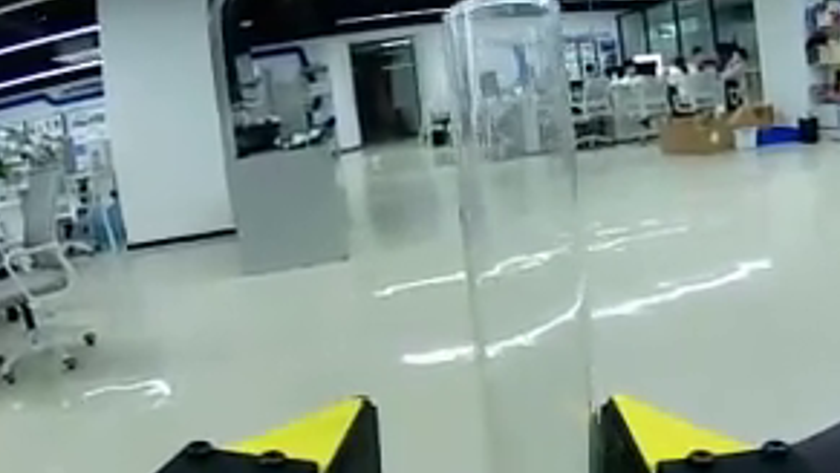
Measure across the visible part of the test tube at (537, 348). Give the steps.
Actual span: about 2.0 cm
Endpoints: (473, 354), (586, 345)
Span in pixels = sqrt((586 - 473)^2 + (354 - 345)^2) = 113 px
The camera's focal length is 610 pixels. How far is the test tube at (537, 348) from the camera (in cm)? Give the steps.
Depth = focal length * actual span / span in pixels = 610 * 2.0 / 113 = 10.8 cm
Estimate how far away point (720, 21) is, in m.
5.958
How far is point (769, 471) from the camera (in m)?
0.083
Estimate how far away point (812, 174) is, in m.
4.478
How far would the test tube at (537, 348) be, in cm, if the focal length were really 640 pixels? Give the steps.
Depth = focal length * actual span / span in pixels = 640 * 2.0 / 113 = 11.3 cm
